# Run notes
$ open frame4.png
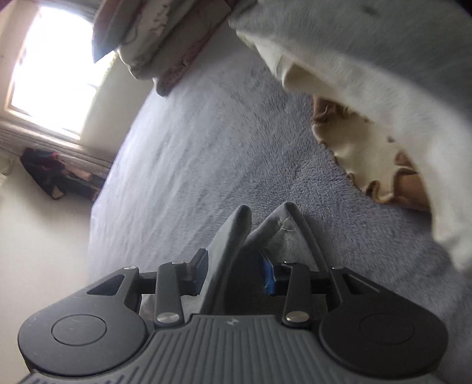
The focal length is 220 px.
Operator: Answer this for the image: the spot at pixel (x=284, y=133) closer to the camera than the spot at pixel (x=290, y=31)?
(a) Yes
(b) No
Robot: b
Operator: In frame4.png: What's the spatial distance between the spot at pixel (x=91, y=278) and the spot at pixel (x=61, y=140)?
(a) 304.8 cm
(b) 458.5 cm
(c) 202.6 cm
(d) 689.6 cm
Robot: c
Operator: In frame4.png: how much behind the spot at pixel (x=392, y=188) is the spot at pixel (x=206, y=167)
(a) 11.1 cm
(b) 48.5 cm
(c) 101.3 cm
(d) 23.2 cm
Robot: d
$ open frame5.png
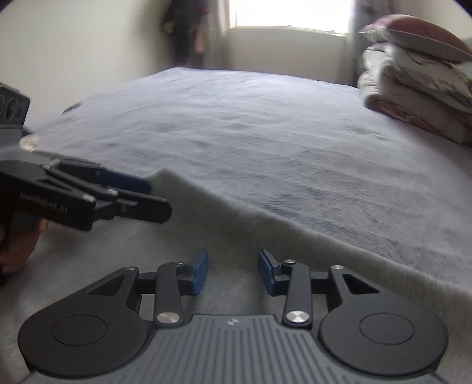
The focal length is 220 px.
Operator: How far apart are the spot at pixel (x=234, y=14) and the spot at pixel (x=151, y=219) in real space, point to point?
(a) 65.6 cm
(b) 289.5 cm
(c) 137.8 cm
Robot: b
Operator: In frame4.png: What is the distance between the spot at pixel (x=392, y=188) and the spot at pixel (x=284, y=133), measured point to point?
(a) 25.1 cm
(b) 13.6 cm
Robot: b
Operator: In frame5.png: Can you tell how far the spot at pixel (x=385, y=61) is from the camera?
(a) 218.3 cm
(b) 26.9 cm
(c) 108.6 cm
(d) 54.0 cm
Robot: d
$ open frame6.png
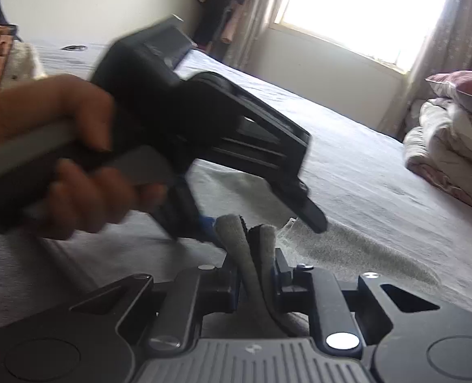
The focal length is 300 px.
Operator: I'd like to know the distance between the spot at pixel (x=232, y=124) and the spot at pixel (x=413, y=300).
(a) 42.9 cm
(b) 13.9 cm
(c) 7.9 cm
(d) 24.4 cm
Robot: b
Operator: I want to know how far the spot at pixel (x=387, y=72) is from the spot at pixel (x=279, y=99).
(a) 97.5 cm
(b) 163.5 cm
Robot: b
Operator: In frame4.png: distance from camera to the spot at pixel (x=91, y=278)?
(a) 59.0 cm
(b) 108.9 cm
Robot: b
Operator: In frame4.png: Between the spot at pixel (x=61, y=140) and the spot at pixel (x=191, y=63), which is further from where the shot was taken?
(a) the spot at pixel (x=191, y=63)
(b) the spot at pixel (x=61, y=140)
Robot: b
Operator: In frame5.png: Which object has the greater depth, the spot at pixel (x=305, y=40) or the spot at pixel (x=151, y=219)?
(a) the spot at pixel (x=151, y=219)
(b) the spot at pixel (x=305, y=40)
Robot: b
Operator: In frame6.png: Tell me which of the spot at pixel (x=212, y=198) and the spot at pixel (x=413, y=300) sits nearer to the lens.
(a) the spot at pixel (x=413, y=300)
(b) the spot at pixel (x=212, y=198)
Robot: a
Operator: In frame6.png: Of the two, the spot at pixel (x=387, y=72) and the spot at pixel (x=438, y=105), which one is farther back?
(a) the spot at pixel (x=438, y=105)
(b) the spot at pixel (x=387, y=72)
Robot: b
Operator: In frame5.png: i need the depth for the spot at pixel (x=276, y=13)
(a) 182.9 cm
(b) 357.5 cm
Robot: a
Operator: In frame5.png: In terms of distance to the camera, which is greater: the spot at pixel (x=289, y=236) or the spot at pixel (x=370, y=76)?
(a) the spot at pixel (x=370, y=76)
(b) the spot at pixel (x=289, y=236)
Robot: a
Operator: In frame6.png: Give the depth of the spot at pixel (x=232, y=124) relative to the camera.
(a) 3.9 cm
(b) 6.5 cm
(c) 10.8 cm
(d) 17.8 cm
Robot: d
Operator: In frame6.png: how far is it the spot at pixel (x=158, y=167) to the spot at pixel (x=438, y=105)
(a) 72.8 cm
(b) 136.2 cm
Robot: b
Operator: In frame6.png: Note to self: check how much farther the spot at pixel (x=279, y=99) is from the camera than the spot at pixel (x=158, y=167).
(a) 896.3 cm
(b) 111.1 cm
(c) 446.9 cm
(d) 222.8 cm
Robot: b
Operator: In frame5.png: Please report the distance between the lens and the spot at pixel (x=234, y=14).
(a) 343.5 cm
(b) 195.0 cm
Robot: b
